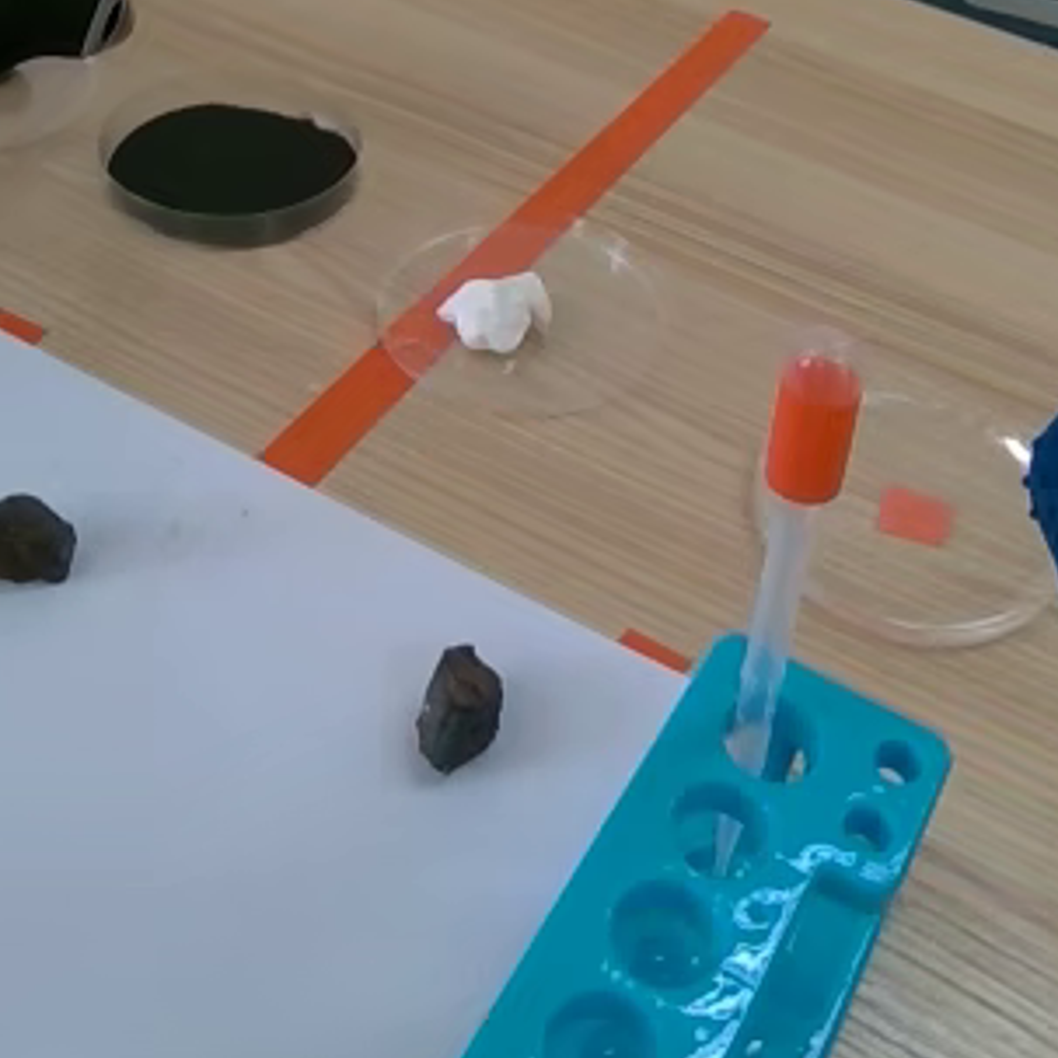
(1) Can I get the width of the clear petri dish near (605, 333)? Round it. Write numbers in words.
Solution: nine centimetres
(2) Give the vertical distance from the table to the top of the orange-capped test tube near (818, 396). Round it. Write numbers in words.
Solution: fifteen centimetres
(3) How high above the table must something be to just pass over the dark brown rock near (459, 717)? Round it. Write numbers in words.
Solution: two centimetres
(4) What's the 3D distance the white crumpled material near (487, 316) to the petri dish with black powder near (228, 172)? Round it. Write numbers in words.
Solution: twelve centimetres
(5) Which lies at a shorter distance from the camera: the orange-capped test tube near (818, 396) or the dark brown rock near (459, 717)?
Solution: the orange-capped test tube
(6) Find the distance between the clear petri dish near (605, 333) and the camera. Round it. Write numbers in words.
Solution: forty-four centimetres
